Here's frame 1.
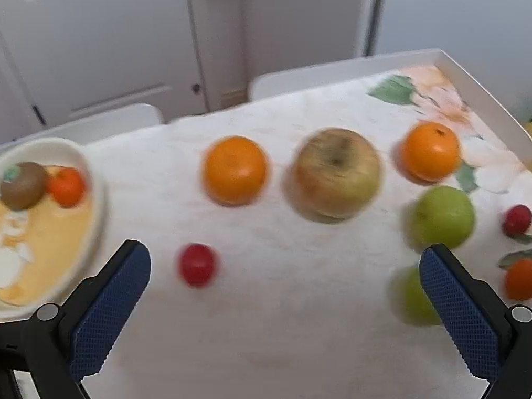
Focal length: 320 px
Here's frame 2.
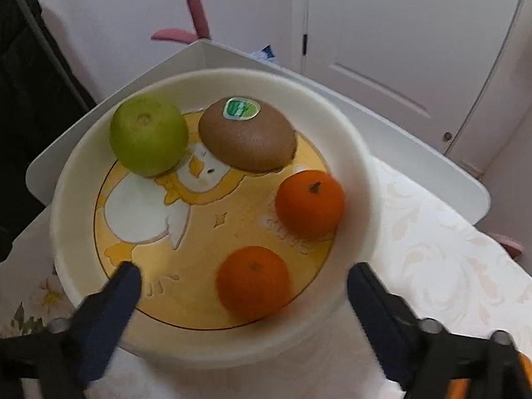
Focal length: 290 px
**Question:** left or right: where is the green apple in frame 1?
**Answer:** right

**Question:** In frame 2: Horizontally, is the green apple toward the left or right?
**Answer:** left

